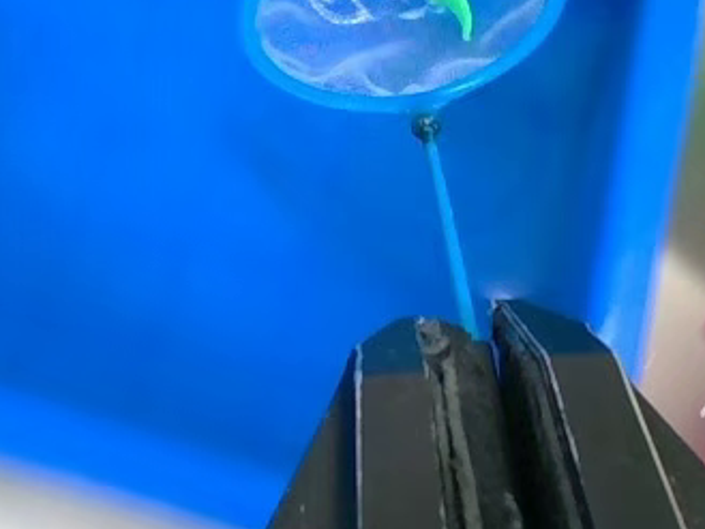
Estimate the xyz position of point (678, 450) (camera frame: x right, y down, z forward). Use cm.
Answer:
(2.5, 1.4, 6.4)

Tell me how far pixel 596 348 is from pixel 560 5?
0.396 feet

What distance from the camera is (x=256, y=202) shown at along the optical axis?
0.22 m

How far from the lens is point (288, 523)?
62 millimetres

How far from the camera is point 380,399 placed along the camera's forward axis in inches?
2.72

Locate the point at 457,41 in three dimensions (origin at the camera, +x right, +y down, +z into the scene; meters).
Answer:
(0.023, -0.048, 0.183)

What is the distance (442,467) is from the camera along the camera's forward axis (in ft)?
0.21

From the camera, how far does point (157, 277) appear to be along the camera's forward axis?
21.7cm

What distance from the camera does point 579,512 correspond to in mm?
59

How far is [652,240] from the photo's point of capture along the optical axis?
15.0 centimetres

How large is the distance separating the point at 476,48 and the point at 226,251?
0.08m

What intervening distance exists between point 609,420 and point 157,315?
0.16 meters

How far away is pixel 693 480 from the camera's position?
0.201ft

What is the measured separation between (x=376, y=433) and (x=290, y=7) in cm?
15.2

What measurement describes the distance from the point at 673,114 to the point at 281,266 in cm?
9.9

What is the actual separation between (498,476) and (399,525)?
0.039 ft

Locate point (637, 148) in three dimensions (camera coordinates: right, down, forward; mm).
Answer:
(55, -22, 162)

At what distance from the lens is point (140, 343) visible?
0.21 metres
